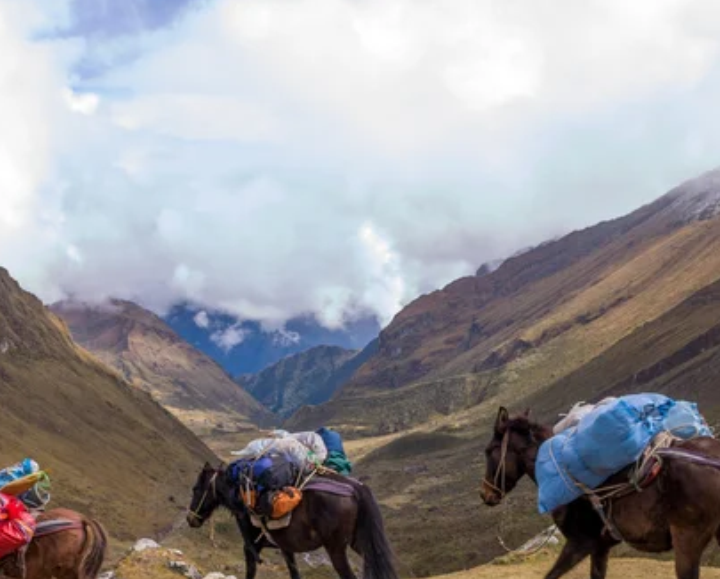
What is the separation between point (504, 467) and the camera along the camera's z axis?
42.3ft

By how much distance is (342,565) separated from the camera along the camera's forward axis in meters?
14.3

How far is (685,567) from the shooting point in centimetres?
1077

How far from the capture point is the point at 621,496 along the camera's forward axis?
36.9ft

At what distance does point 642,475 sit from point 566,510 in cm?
145

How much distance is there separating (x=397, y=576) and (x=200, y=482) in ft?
16.3

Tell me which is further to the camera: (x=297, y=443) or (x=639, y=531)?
(x=297, y=443)

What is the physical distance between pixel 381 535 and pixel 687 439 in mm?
5836

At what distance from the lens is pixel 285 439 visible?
15533 mm

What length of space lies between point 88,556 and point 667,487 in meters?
10.3

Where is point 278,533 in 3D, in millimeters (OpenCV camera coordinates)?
(-1619, 4853, 14756)

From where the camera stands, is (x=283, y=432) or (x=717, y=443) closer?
(x=717, y=443)

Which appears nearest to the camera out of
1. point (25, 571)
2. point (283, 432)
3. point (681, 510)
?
point (681, 510)

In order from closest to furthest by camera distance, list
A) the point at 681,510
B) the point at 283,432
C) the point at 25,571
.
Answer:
the point at 681,510 < the point at 25,571 < the point at 283,432

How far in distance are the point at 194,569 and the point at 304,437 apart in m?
19.6

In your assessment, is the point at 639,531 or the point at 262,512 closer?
the point at 639,531

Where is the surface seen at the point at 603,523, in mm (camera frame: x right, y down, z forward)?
(3744, 3611, 11546)

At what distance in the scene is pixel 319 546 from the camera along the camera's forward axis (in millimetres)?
14567

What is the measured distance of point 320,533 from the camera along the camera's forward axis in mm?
14453

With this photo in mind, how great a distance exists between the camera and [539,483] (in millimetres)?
11711

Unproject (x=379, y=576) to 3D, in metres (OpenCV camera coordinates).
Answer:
(0.37, 5.45, 14.09)

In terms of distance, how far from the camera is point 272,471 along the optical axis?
1468 centimetres

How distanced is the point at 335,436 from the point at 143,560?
17931 mm
